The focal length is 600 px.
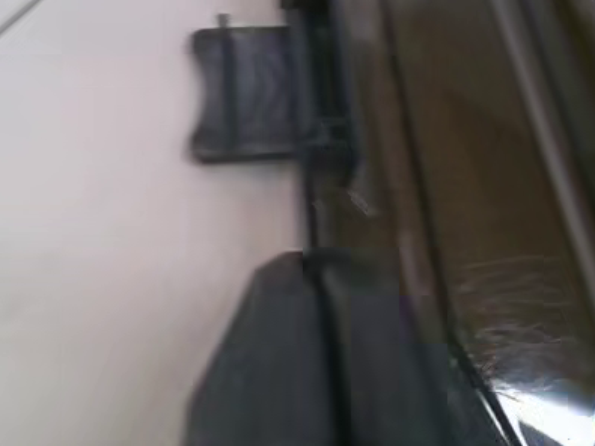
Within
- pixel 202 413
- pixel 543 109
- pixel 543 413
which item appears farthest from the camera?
pixel 543 109

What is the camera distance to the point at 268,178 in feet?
0.364

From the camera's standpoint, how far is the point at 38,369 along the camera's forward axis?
9.2 centimetres

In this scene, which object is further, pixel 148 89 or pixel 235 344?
pixel 148 89

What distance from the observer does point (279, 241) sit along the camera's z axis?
0.350ft

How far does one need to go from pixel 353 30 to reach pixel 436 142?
1.21 inches

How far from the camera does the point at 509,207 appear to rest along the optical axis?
0.111 m

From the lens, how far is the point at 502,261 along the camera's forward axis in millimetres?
105

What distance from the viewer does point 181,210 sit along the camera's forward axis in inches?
4.32

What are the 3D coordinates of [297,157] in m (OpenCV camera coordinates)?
(0.000, -0.012, 0.111)

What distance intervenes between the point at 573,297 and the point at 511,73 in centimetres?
4.8

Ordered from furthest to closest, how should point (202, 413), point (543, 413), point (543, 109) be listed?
1. point (543, 109)
2. point (543, 413)
3. point (202, 413)

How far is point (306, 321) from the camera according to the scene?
0.224 feet

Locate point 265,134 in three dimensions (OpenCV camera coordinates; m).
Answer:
(-0.006, -0.016, 0.111)

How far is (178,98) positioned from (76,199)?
0.100ft

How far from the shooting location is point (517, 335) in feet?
0.324

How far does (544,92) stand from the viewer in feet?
0.401

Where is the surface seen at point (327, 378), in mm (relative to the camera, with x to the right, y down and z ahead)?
(3, 16, 62)

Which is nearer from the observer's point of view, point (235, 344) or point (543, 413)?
point (235, 344)

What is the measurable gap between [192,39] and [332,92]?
3.8 cm

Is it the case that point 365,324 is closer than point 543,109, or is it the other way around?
point 365,324

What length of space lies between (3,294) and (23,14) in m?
0.067

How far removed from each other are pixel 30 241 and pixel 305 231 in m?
0.049
